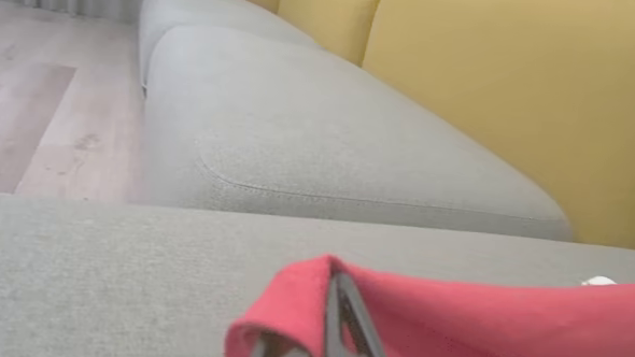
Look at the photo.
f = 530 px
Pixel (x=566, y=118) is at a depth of 0.85 m.
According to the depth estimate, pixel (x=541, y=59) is 0.93 m from the camera.
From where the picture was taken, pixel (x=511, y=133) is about 0.97 m away.
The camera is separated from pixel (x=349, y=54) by 1.74 m.
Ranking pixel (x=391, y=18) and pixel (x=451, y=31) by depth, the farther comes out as pixel (x=391, y=18).
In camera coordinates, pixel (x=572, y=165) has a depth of 0.82 m.
